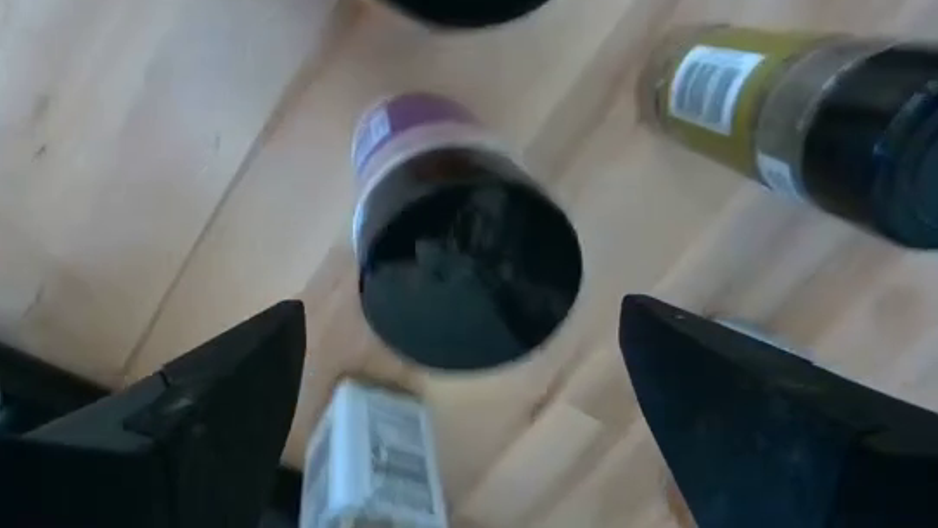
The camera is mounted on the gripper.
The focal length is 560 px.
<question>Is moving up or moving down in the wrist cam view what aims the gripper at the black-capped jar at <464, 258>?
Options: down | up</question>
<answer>up</answer>
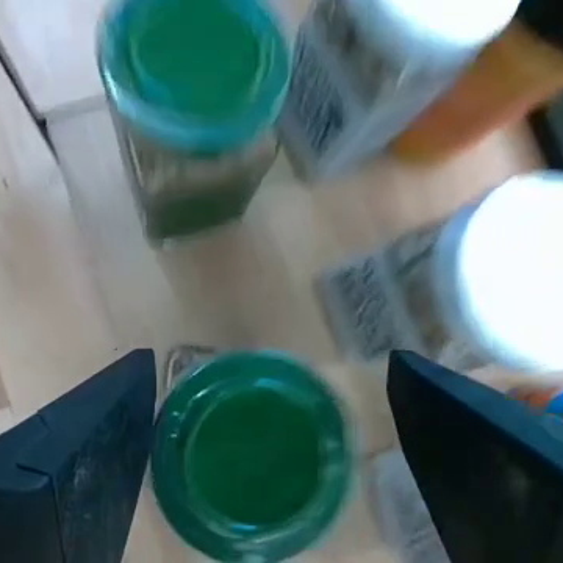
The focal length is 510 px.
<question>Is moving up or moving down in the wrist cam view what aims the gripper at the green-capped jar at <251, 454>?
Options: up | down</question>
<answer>down</answer>
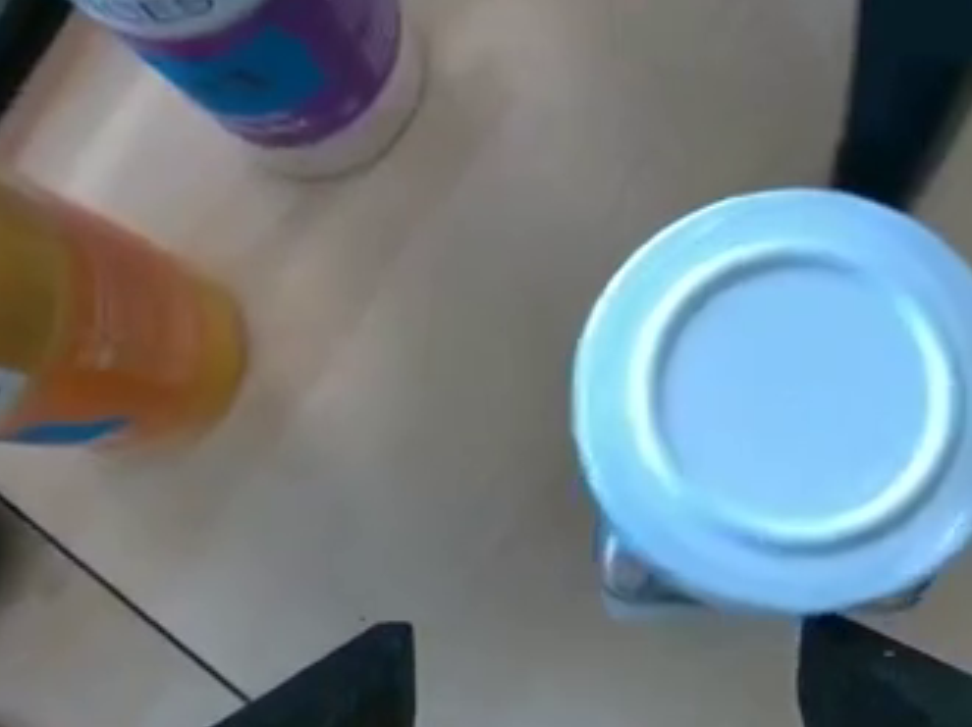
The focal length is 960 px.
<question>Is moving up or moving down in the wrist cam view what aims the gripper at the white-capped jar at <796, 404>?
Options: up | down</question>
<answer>up</answer>
